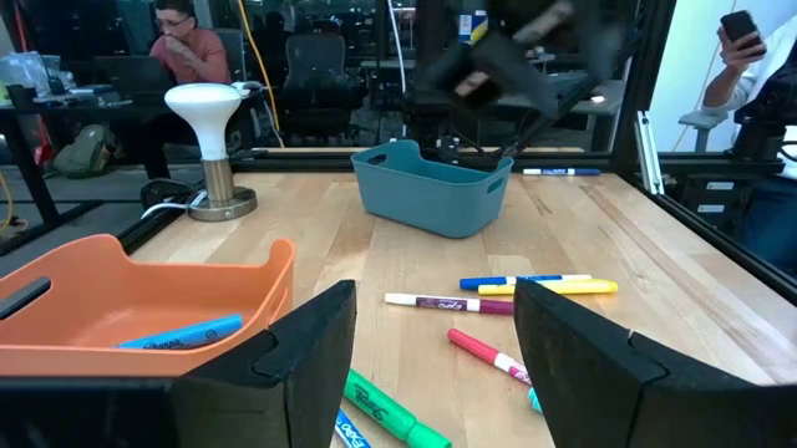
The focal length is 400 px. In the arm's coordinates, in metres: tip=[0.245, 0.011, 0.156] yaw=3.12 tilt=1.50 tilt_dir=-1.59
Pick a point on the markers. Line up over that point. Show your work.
Markers: at (498, 293)
Spot straight below the gripper: below the picture
Error right in the picture ≈ 0.085 m
Error up in the picture ≈ 0.247 m
Picture right, in the arm's axes = (cos(yaw), sin(yaw)) = (cos(3.12), sin(3.12)) = (-1.000, 0.022)
Picture up, in the arm's axes = (-sin(yaw), cos(yaw)) = (-0.022, -1.000)
Move = error right × picture right + error up × picture up = 0.085 × (-1.000, 0.022) + 0.247 × (-0.022, -1.000) = (-0.090, -0.245) m
New position = tip + move = (0.245, 0.011) + (-0.090, -0.245) = (0.155, -0.234) m
Distance to move = √((-0.090)² + (-0.245)²) = 0.261 m
Lined up before moving (within 0.02 m)? 0.261 ≥ 0.02, so no
